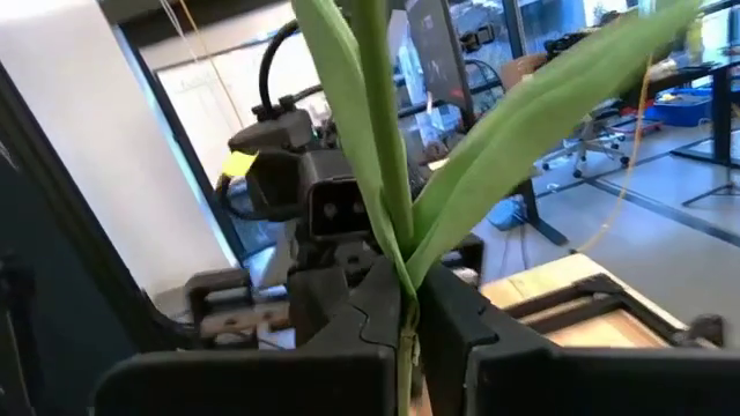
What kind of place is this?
A workshop or lab-like office
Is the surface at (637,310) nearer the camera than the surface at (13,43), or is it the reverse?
When the surface at (637,310) and the surface at (13,43) are compared by distance to the camera, the closer is the surface at (637,310).
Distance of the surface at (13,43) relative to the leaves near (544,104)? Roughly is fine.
Between the leaves near (544,104) and the surface at (13,43), the distance is 3.5 m.
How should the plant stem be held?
Gently, without crushing it
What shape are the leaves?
Long, narrow and pointed
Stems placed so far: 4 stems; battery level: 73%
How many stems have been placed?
So far, 4 stems have been placed.
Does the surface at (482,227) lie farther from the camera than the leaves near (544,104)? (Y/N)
Y
